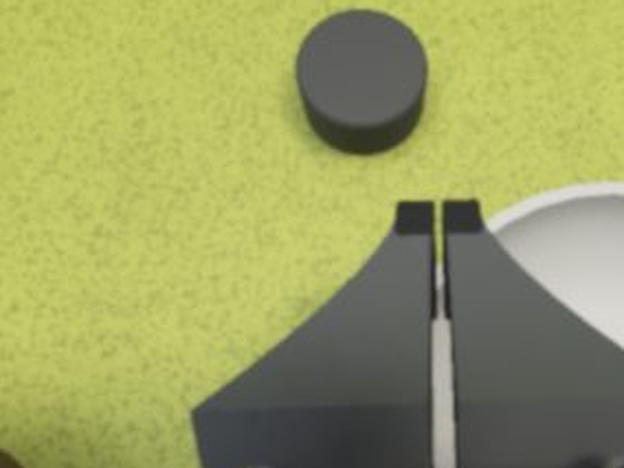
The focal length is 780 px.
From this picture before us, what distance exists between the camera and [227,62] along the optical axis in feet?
0.766

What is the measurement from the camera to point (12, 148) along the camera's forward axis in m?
0.232

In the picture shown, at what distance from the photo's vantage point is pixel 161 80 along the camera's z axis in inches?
9.20

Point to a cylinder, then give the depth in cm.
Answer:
(361, 82), 20.3 cm

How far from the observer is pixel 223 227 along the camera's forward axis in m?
0.222

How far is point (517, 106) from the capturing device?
0.223 meters
